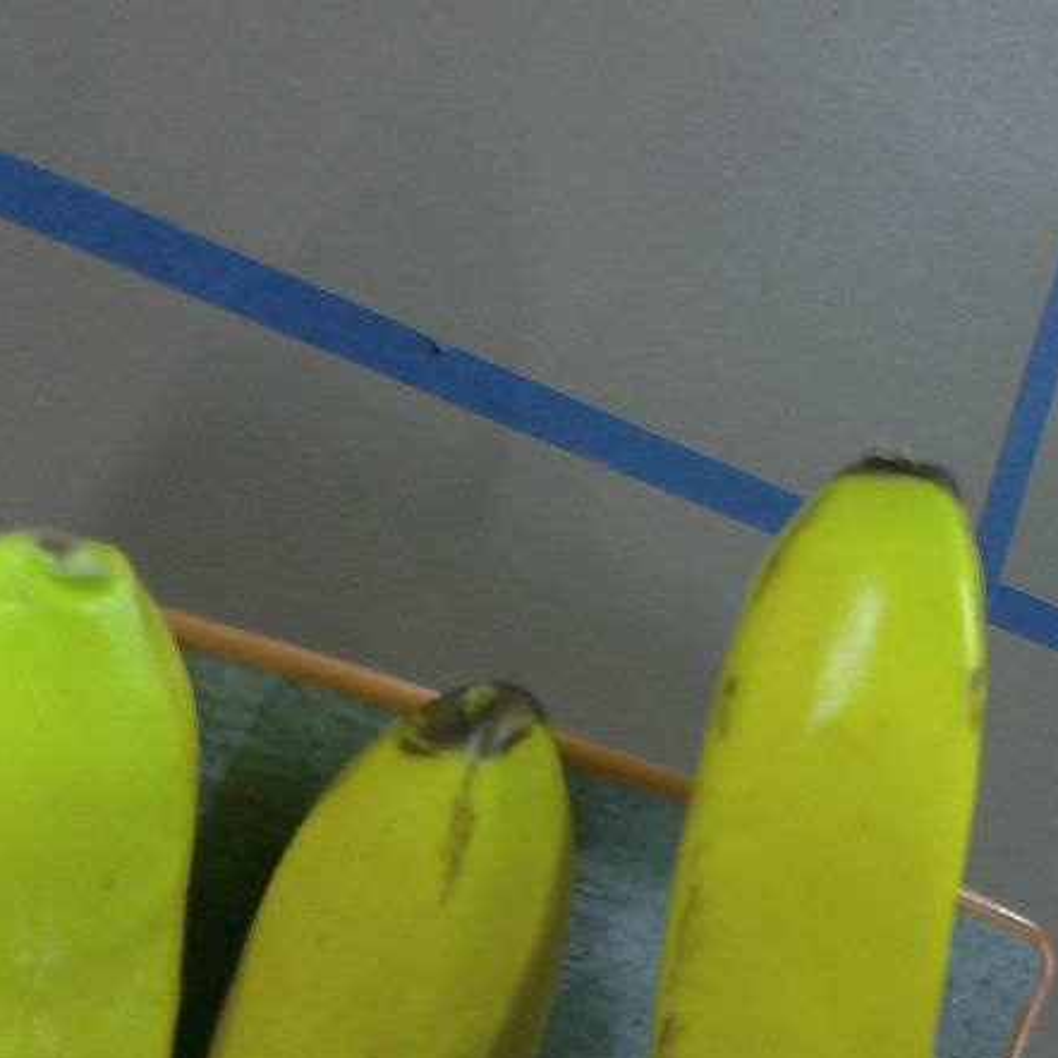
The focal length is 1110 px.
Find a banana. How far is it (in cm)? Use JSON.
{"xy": [819, 860], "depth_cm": 12.2}
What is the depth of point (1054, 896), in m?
0.275
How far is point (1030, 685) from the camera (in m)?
0.269
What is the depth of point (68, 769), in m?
0.104
